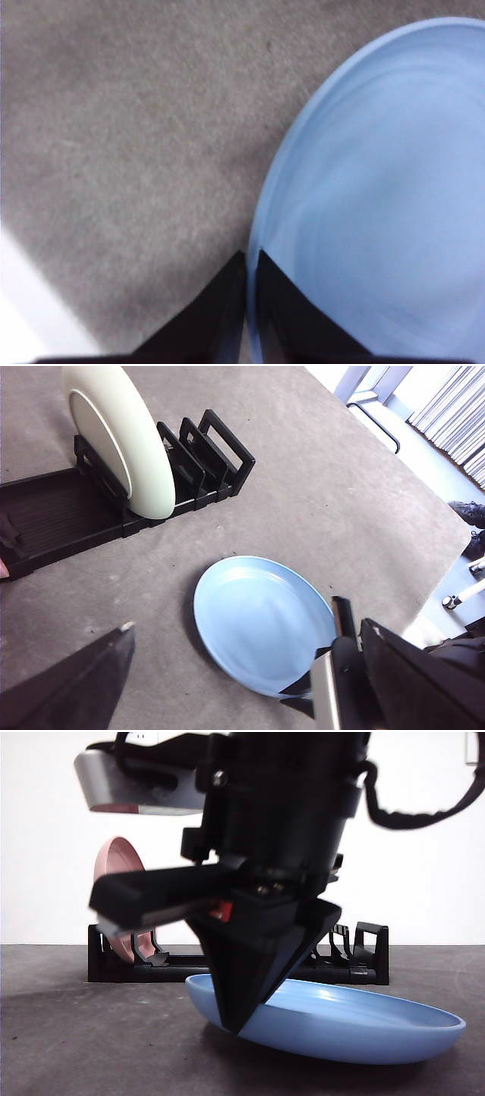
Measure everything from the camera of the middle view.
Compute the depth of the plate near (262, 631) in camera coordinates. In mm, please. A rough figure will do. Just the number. 446
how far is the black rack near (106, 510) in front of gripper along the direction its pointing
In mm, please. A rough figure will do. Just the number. 333
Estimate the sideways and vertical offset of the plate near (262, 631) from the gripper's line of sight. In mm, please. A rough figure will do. right 16, down 186
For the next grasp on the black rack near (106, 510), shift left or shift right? left
